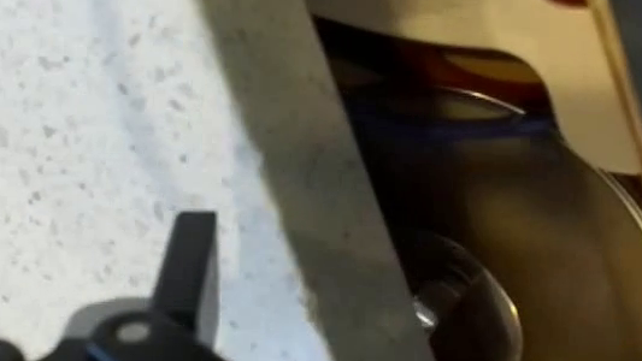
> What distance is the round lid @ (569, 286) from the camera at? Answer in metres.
~0.304 metres.
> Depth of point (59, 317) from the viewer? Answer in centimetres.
~21.9 centimetres.
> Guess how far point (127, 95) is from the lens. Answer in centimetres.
~18.0 centimetres.
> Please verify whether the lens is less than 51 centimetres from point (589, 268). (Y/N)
Y.
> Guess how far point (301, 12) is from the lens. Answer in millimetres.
~189 millimetres.
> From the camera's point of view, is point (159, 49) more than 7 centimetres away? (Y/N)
Y.
